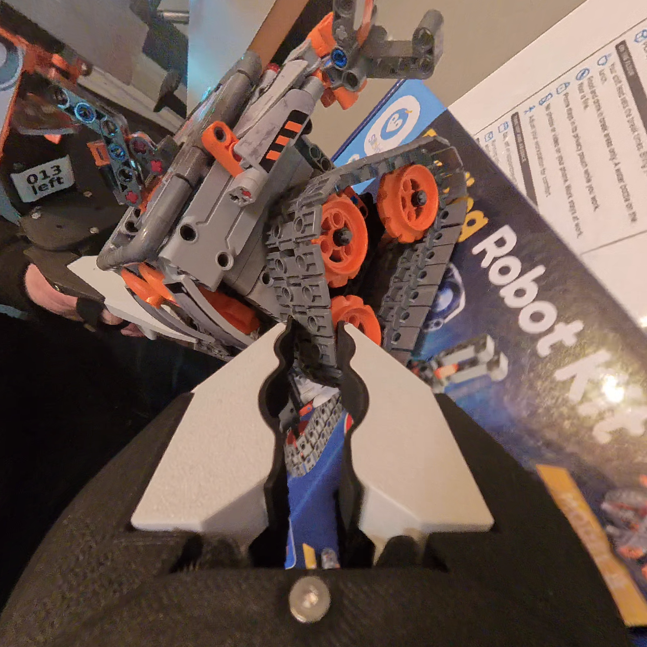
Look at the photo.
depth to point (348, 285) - 173mm.
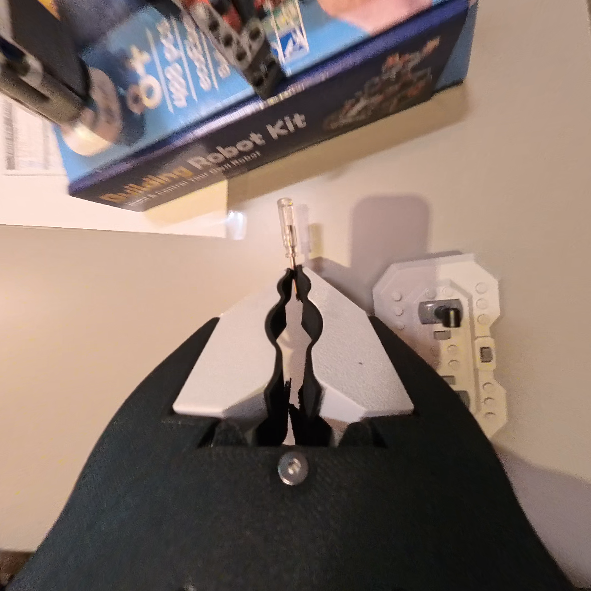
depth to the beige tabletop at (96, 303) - 228mm.
